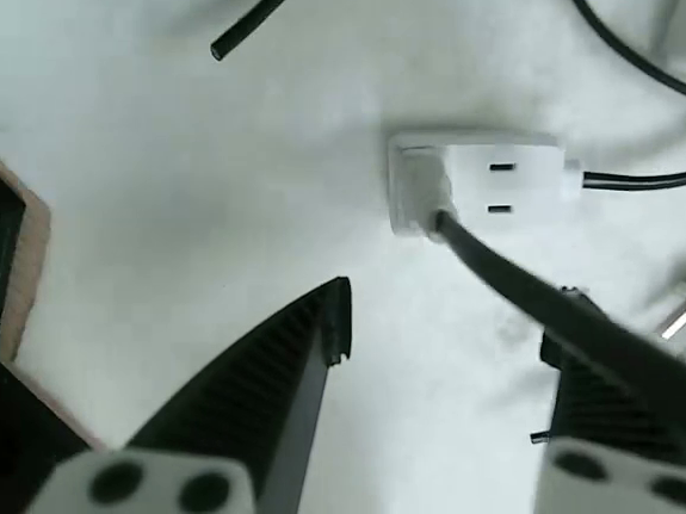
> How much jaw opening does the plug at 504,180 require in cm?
From the image, the width of the plug at 504,180 is estimated at 2.8 centimeters.
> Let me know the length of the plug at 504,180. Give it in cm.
Along its longest axis, the plug at 504,180 measures 5.6 centimeters.
